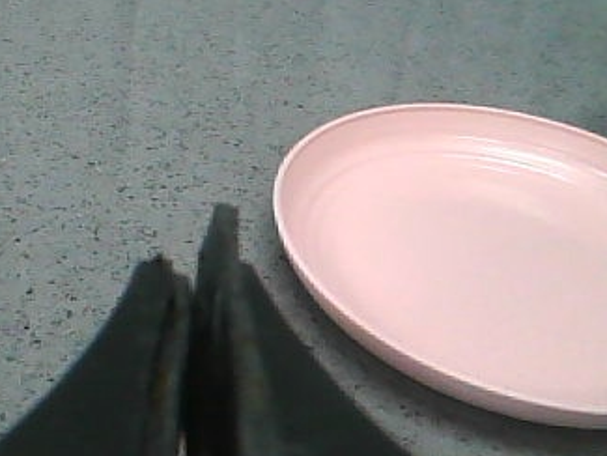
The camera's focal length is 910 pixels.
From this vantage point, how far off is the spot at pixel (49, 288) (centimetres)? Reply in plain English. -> The spot at pixel (49, 288) appears at a camera distance of 35 cm.
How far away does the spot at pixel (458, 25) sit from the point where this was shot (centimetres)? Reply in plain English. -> The camera's distance to the spot at pixel (458, 25) comes out to 62 cm.
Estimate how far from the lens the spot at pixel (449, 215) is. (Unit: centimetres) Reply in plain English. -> The camera depth at the spot at pixel (449, 215) is 42 cm.
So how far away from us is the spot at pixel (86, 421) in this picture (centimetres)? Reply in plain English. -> Along the camera's viewing axis, the spot at pixel (86, 421) is 8 cm out.
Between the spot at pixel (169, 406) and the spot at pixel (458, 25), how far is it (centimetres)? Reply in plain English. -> A straight line from the spot at pixel (458, 25) to the spot at pixel (169, 406) would be 56 cm long.
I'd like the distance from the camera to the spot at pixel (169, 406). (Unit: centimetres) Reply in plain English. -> In this image, the depth of the spot at pixel (169, 406) is roughly 9 cm.
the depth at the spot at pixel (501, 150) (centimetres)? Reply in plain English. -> The spot at pixel (501, 150) appears at a camera distance of 46 cm.
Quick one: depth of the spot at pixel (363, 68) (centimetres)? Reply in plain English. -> The spot at pixel (363, 68) is at a depth of 55 cm.
